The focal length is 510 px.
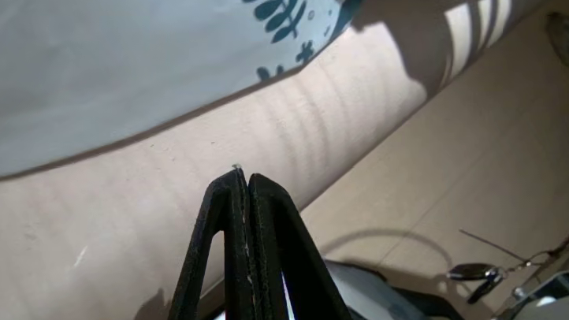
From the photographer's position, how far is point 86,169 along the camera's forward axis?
0.184 meters

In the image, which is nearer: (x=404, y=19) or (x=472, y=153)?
(x=404, y=19)

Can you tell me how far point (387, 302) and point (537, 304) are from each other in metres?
0.361

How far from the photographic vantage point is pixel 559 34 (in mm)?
1638

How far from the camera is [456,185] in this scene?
1.286m

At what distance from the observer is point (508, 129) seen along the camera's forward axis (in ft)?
4.678

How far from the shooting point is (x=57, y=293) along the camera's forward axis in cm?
16.1

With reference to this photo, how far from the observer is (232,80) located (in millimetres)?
218

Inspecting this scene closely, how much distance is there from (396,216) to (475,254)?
0.205m

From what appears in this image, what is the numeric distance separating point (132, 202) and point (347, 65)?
0.128 meters

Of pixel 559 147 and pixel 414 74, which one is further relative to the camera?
pixel 559 147

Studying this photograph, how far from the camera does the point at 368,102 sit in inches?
10.27

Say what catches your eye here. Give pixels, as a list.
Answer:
- bag (50, 33)

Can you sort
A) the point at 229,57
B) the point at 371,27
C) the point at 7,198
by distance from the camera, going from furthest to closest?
the point at 371,27, the point at 229,57, the point at 7,198

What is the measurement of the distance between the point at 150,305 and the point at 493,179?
1.276 meters

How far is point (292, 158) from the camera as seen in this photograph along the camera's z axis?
22.9 cm

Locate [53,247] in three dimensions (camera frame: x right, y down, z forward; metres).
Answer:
(-0.080, 0.030, 0.167)

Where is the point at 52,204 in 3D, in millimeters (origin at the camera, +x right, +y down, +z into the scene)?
(-83, 16, 173)
